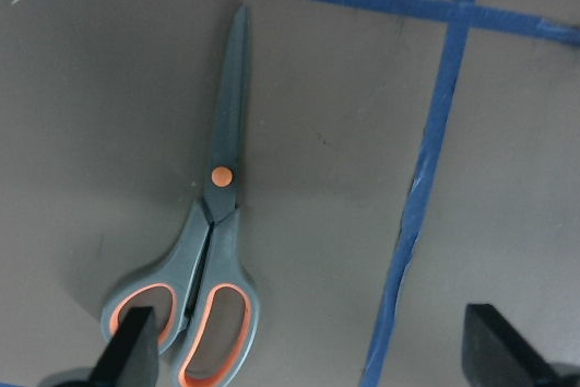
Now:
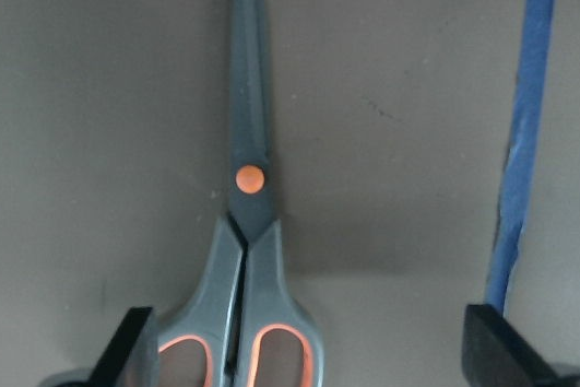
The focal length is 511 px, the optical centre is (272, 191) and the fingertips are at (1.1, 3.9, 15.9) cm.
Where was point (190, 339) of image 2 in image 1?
[162, 286]
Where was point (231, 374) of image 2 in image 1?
[188, 317]
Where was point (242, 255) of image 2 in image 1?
[209, 231]
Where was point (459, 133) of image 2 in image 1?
[378, 164]
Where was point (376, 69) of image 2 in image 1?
[324, 111]
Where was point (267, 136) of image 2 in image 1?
[238, 147]
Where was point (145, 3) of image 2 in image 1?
[163, 41]
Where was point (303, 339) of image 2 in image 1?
[245, 297]
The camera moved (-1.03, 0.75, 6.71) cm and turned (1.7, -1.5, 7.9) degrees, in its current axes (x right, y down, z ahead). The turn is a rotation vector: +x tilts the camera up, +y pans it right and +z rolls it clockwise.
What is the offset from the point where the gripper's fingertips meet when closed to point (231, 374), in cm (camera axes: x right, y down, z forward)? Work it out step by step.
Match in image 1: (188, 317)
Lens distortion: small
With the camera's turn undone = (188, 317) rotated by (-1.7, 1.5, -7.9) degrees = (220, 342)
Parallax in y = 342 - 374 = -32 px
Pixels from centre = 342 - 191 = 151 px
Depth = (focal length × move down - pixels from centre × move ahead) / parallax = (511 × 0.75 - 151 × 6.71) / (-32) = (383.25 - 1013.21) / (-32) = -629.96 / (-32) = 19.7 cm
Right of the camera = (x - centre x) × depth / focal length = (231 - 272) × 19.7 / 511 = -1.6 cm
Down from the camera = (y - centre y) × depth / focal length = (374 - 191) × 19.7 / 511 = 7.1 cm
Offset = (right, down, depth) - fingertips = (-1.6, 7.1, 19.7) - (1.1, 3.9, 15.9) = (-2.7, 3.2, 3.8) cm
Is that point where the fingertips would close? no
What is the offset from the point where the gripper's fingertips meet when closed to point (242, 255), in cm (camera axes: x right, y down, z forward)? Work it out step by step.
Match in image 1: (209, 231)
Lens distortion: small
With the camera's turn undone = (209, 231) rotated by (-1.7, 1.5, -7.9) degrees = (229, 253)
Parallax in x = 229 - 242 = -13 px
Pixels from centre = 229 - 272 = -43 px
Depth = (focal length × move right - pixels from centre × move ahead) / parallax = (511 × (-1.03) - (-43) × 6.71) / (-13) = (-526.33 - (-288.53)) / (-13) = -237.8 / (-13) = 18.3 cm
Right of the camera = (x - centre x) × depth / focal length = (242 - 272) × 18.3 / 511 = -1.1 cm
Down from the camera = (y - centre y) × depth / focal length = (255 - 191) × 18.3 / 511 = 2.3 cm
Offset = (right, down, depth) - fingertips = (-1.1, 2.3, 18.3) - (1.1, 3.9, 15.9) = (-2.2, -1.6, 2.4) cm
Is that point where the fingertips would close? no
